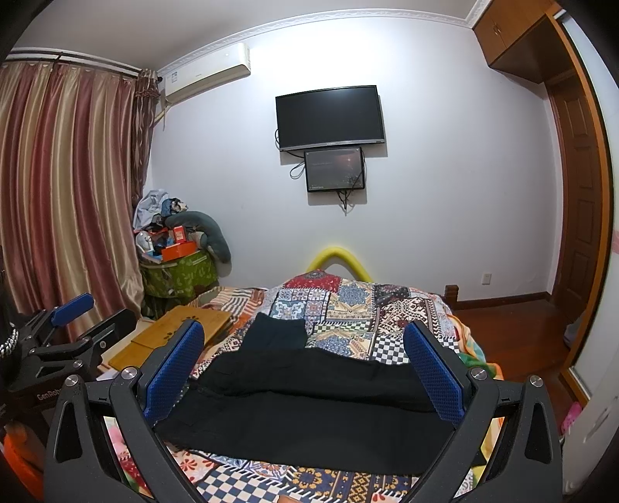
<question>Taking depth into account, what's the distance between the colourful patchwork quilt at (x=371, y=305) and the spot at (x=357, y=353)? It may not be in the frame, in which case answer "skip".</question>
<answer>31.0cm</answer>
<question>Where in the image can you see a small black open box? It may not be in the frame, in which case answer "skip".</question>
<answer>skip</answer>
